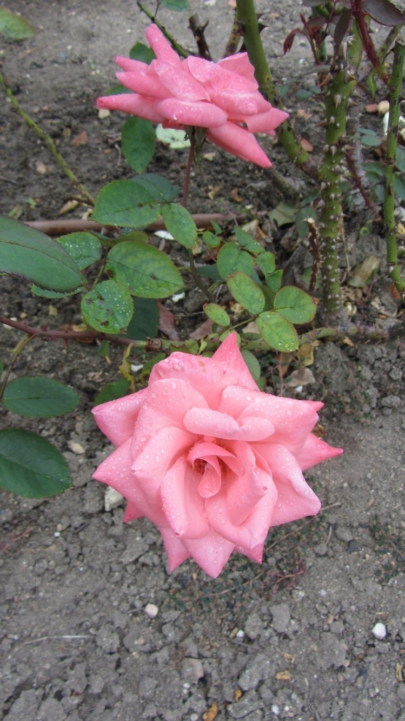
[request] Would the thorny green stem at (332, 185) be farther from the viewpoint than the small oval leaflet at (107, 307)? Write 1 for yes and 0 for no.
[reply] 1
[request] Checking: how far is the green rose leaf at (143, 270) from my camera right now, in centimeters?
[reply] 38.1 centimeters
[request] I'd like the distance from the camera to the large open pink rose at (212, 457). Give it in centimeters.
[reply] 32.6 centimeters
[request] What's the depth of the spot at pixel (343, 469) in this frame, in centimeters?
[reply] 52.7 centimeters
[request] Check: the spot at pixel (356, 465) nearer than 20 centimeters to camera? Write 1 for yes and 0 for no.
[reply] 0
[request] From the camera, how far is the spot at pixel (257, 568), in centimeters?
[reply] 48.9 centimeters
